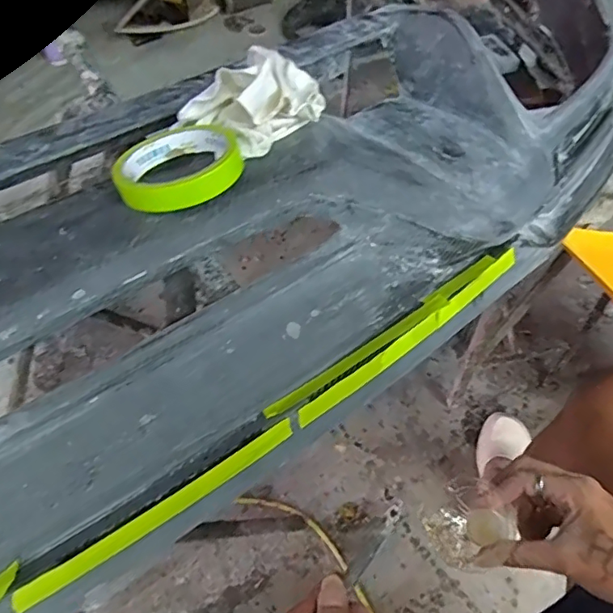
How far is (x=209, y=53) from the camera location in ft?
6.45

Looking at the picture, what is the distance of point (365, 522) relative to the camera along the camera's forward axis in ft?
3.38

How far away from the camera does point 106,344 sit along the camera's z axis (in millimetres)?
1290

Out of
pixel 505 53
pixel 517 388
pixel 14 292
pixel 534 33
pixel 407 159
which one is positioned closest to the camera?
pixel 14 292

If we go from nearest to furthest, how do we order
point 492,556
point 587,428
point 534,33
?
point 492,556 → point 587,428 → point 534,33

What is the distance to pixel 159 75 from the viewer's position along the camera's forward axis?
187.7cm

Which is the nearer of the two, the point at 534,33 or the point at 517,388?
the point at 534,33

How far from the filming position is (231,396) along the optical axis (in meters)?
0.39

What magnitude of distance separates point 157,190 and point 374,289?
0.631ft

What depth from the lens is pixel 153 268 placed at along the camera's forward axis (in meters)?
0.35

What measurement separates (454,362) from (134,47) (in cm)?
170.6

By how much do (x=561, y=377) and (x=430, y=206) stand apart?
932 mm

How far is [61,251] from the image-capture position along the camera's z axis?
0.34 metres

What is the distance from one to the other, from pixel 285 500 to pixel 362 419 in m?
0.24

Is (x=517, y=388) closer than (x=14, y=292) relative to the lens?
No

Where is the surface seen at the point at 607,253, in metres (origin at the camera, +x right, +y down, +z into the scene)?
(0.409, -0.072, 0.708)

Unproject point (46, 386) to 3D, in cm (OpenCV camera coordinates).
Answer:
(-61.9, 19.2, 124.4)

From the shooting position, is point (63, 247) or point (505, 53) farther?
point (505, 53)

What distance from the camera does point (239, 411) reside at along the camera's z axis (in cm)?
39.0

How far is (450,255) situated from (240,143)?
0.21 m

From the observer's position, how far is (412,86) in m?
0.58

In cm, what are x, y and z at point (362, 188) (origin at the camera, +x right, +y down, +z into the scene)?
(4.4, -9.4, 41.2)

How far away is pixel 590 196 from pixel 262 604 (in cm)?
87.6
